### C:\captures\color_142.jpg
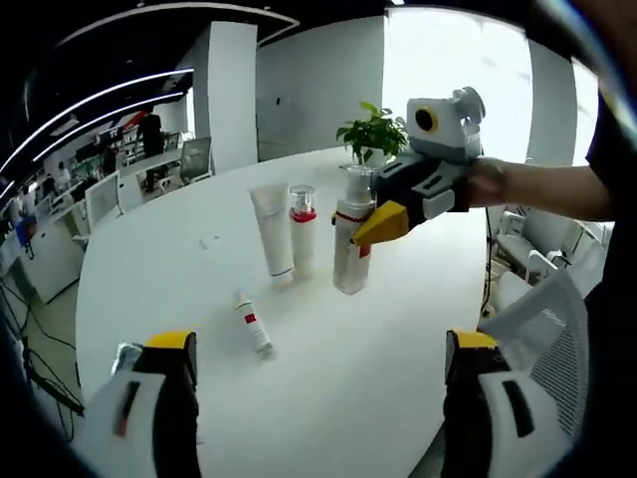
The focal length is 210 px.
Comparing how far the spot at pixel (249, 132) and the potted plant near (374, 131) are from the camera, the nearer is the potted plant near (374, 131).
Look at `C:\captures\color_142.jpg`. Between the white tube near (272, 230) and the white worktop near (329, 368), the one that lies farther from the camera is the white tube.
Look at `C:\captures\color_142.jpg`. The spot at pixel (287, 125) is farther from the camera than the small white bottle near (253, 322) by 275.6 cm.
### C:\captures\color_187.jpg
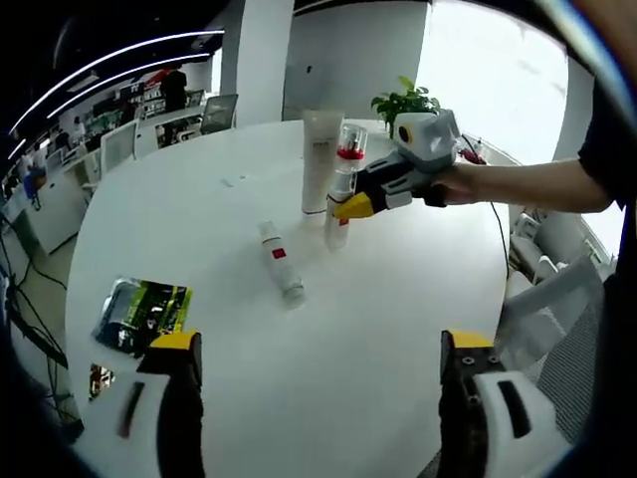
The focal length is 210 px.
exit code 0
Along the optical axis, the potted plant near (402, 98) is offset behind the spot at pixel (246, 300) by 54.9 cm.
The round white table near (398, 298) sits 26.2 cm from the camera.
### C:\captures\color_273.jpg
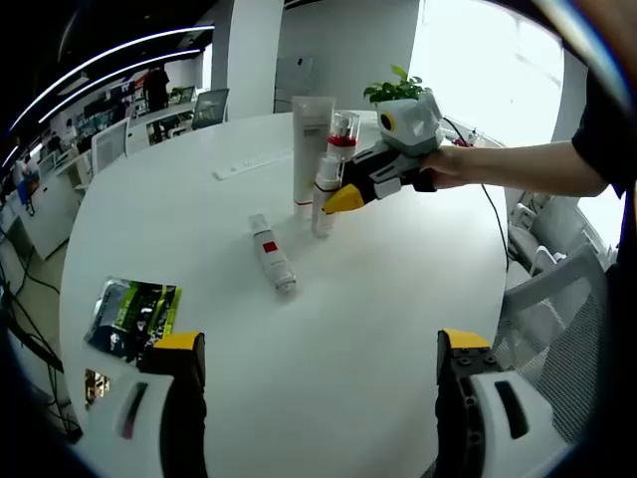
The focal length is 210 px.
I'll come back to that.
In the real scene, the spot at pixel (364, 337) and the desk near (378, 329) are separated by 2.0 cm, point to point.
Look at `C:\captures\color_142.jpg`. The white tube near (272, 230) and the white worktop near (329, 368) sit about 21.4 cm from each other.
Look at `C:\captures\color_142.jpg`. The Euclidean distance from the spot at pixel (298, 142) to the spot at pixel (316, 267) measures 312.6 cm.
